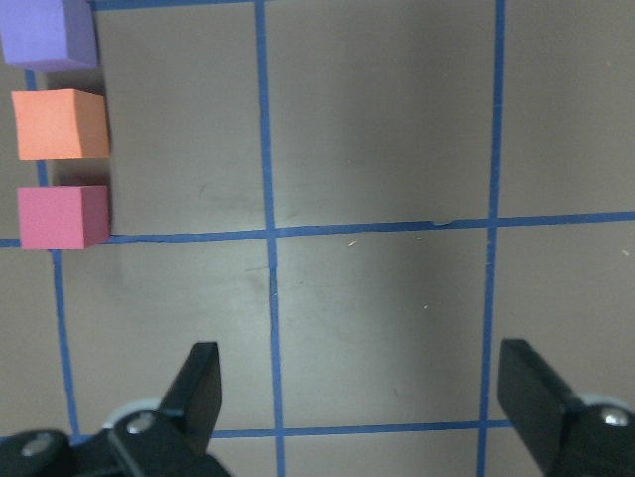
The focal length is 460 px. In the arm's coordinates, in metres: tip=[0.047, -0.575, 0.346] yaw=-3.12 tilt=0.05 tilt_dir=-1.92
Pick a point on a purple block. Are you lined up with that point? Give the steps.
Purple block: at (47, 34)
Where the gripper would land: (338, 221)
Offset right in the image ≈ -0.257 m
Offset up in the image ≈ 0.181 m
Image right, in the arm's axes = (cos(yaw), sin(yaw)) = (cos(-3.12), sin(-3.12)) = (-1.000, -0.022)
Image up, in the arm's axes = (-sin(yaw), cos(yaw)) = (0.022, -1.000)
Move = offset right × image right + offset up × image up = -0.257 × (-1.000, -0.022) + 0.181 × (0.022, -1.000) = (0.261, -0.175) m
Target = tip + move = (0.047, -0.575) + (0.261, -0.175) = (0.308, -0.750) m
Length of the move = √(0.261² + (-0.175)²) = 0.314 m
Lined up (within 0.02 m)? 0.314 ≥ 0.02, so no
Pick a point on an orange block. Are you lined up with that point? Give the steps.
Orange block: at (61, 123)
Where the gripper would land: (338, 221)
Offset right in the image ≈ -0.254 m
Offset up in the image ≈ 0.104 m
Image right, in the arm's axes = (cos(yaw), sin(yaw)) = (cos(-3.12), sin(-3.12)) = (-1.000, -0.022)
Image up, in the arm's axes = (-sin(yaw), cos(yaw)) = (0.022, -1.000)
Move = offset right × image right + offset up × image up = -0.254 × (-1.000, -0.022) + 0.104 × (0.022, -1.000) = (0.256, -0.098) m
Target = tip + move = (0.047, -0.575) + (0.256, -0.098) = (0.303, -0.673) m
Length of the move = √(0.256² + (-0.098)²) = 0.274 m
Lined up (within 0.02 m)? 0.274 ≥ 0.02, so no
